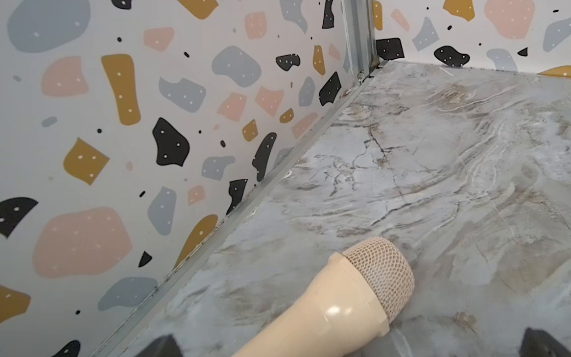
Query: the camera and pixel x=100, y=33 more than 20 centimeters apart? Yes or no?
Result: Yes.
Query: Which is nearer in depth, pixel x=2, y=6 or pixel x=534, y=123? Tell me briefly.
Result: It's pixel x=2, y=6.
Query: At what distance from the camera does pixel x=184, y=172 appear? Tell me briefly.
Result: 33.8 centimeters or so.
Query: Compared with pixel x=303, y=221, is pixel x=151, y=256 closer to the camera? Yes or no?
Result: No.
